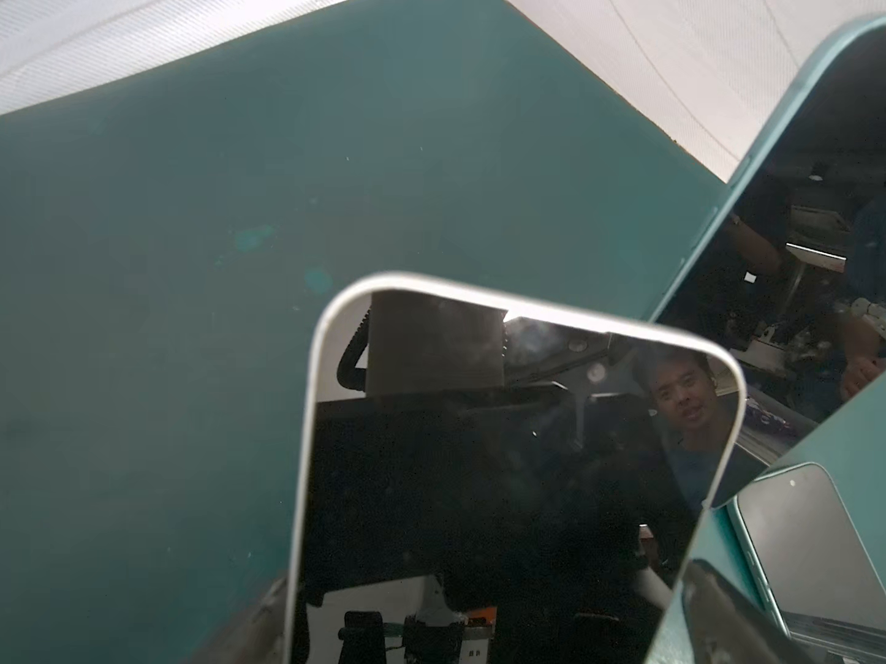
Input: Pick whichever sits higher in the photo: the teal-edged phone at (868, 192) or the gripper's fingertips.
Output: the teal-edged phone at (868, 192)
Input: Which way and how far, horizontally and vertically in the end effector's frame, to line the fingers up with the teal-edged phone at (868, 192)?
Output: 83 millimeters to the right, 77 millimeters up
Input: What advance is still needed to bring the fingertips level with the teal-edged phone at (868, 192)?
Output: 34 millimeters
